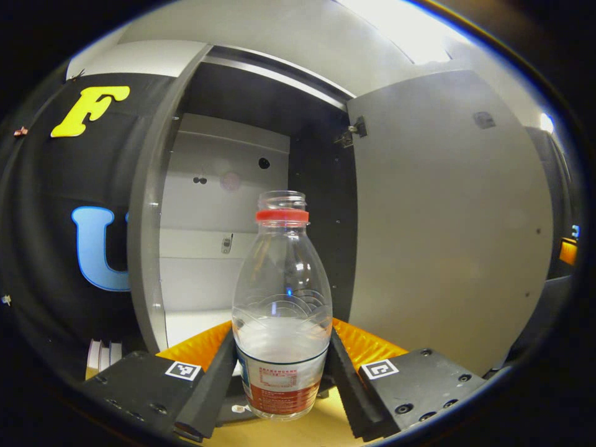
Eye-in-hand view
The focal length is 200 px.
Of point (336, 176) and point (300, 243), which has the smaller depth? Point (300, 243).
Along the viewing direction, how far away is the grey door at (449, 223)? 23.4 centimetres.
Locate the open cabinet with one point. (207, 205)
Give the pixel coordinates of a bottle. (282, 310)
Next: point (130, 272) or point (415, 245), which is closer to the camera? Point (130, 272).
